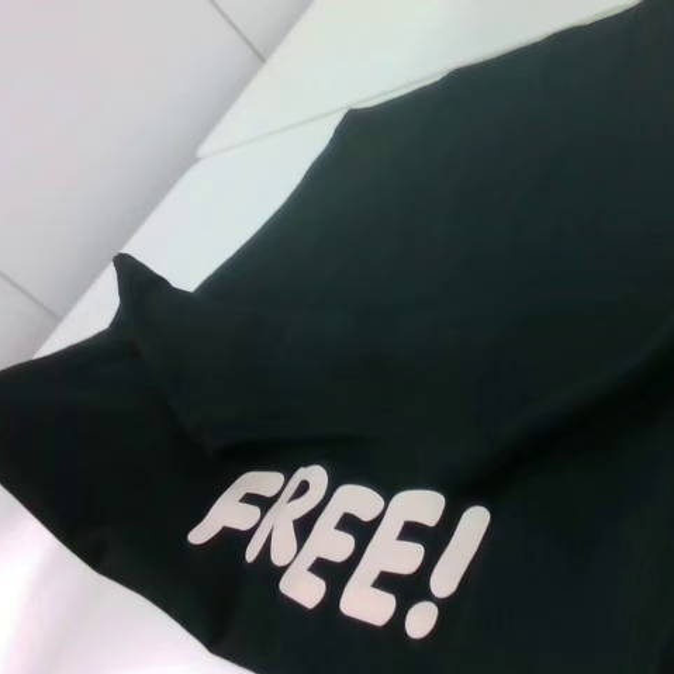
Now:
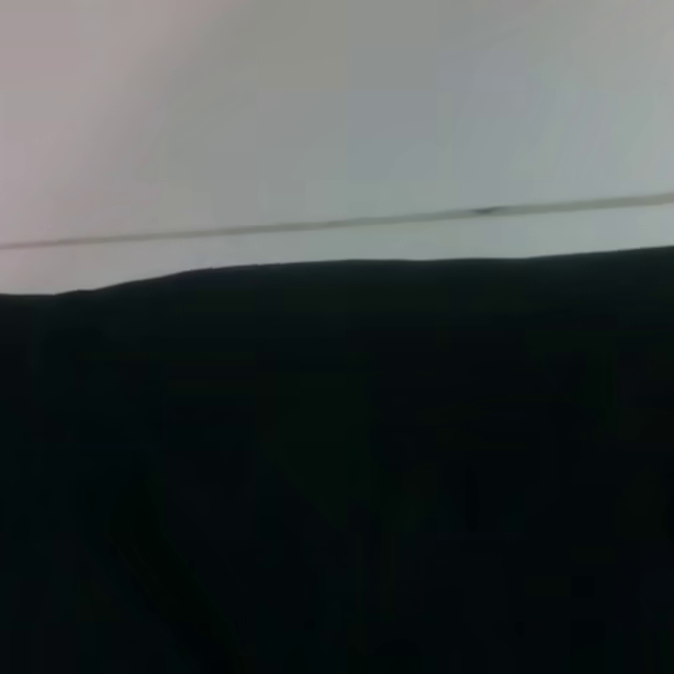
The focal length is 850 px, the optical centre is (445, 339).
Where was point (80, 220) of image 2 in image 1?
[472, 45]
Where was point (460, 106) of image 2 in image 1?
out of view
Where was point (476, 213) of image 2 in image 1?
out of view
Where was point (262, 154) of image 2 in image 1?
out of view
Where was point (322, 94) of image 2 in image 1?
out of view
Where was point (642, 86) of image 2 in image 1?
out of view
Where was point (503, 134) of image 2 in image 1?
out of view
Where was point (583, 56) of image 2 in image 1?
out of view
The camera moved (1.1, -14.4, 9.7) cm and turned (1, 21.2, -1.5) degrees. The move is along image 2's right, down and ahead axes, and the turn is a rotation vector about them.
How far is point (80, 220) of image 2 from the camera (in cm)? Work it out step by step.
Match in image 1: (472, 45)
Lens distortion: small
With the camera's turn undone = (472, 45) rotated by (-1, -21.2, 1.5) degrees = (155, 42)
Parallax in y = 42 - 220 = -178 px
Pixels from centre = 42 - 339 = -297 px
Depth = (focal length × move down - pixels from centre × move ahead) / parallax = (850 × (-14.4) - (-297) × 9.7) / (-178) = (-12240 - (-2880.9)) / (-178) = -9359.1 / (-178) = 52.6 cm
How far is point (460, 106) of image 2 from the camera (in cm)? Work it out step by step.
Match in image 1: out of view, so can't triangulate
Depth ≈ 46.3 cm
